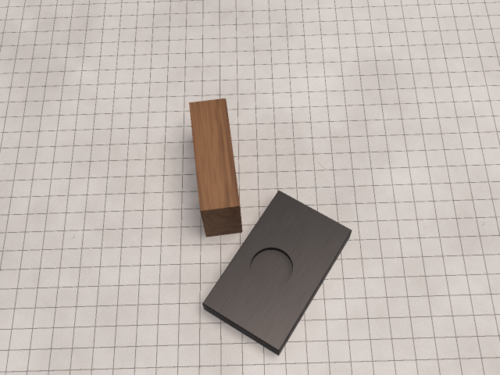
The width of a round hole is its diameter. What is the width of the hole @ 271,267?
25 mm.
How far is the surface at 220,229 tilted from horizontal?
90 degrees.
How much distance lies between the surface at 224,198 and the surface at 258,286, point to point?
55 mm.
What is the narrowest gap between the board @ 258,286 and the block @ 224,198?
7 mm.
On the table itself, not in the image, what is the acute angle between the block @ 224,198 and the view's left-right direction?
83 degrees.
